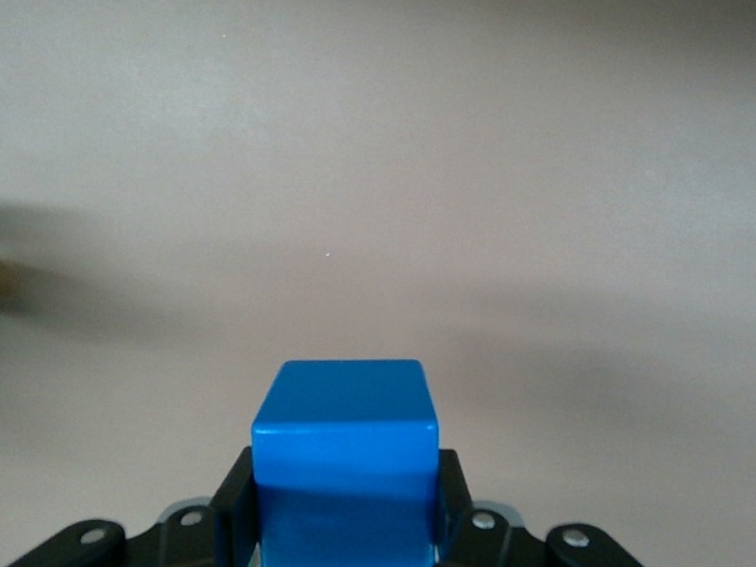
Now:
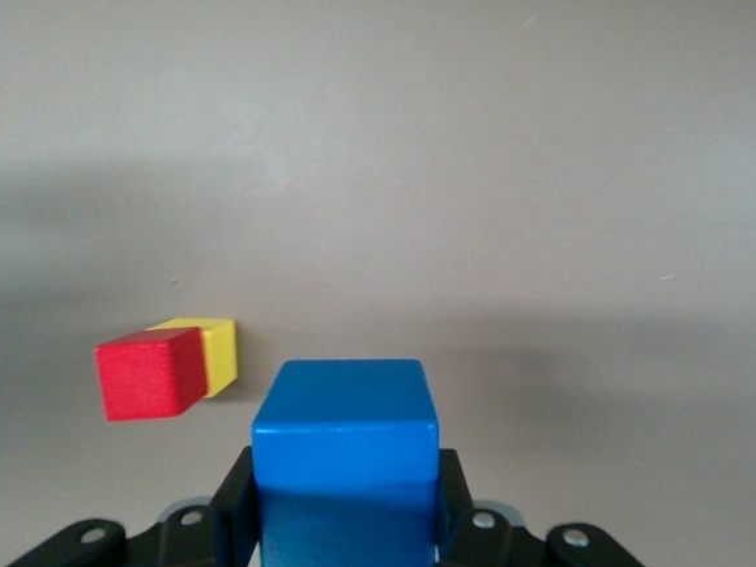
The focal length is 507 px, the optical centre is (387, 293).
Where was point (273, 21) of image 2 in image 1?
[14, 10]
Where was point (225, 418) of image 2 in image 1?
out of view
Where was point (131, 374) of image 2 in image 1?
out of view
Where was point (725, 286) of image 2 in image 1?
[371, 269]
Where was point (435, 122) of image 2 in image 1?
[148, 113]
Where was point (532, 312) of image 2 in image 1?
[223, 274]
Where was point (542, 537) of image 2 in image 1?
on the gripper
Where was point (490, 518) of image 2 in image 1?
on the gripper
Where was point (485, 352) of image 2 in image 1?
[186, 302]
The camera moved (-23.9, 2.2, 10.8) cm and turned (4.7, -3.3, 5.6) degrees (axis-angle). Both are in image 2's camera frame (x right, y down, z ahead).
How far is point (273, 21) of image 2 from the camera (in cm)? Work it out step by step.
In image 1: (14, 10)
Lens distortion: small
With the camera's turn undone = (14, 10) rotated by (-4.7, 3.3, -5.6) degrees = (48, 105)
Shift in x = 48 - 273 = -225 px
Pixels from centre = 48 - 387 = -339 px
Depth = (focal length * move right - pixels from centre * move ahead) / shift = (507 * (-23.9) - (-339) * 10.8) / (-225) = (-12117.3 - (-3661.2)) / (-225) = -8456.1 / (-225) = 37.6 cm
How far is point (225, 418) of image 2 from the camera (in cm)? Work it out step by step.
In image 1: out of view, so can't triangulate
Depth by eye ~ 41.5 cm
